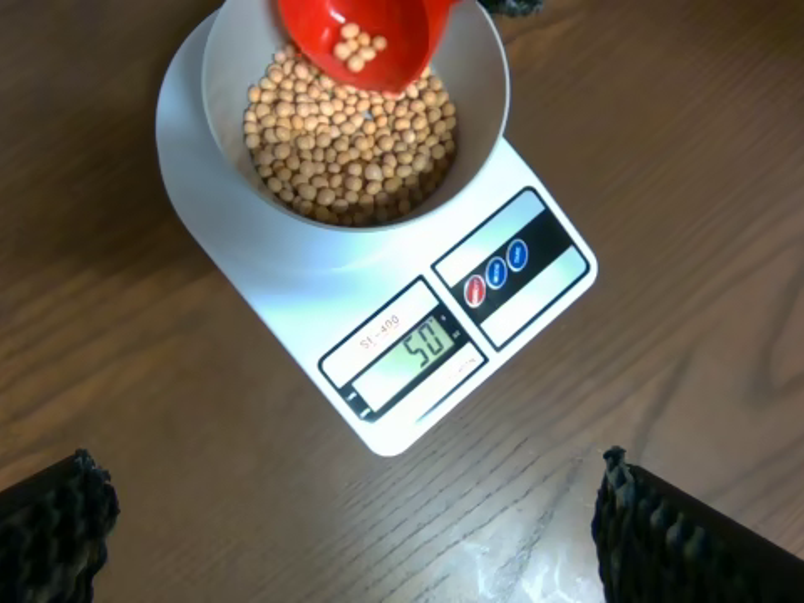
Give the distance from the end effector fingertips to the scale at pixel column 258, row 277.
0.170 metres

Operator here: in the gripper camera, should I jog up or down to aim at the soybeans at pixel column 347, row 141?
Up

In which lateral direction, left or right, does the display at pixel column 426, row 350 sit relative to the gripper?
Right

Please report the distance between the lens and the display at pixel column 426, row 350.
0.267 metres

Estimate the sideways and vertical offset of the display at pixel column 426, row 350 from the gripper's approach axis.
Right: 0.033 metres, down: 0.066 metres

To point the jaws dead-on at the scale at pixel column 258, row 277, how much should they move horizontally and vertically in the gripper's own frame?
Left: 0.046 metres, down: 0.028 metres

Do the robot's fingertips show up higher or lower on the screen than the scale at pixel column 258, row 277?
Lower

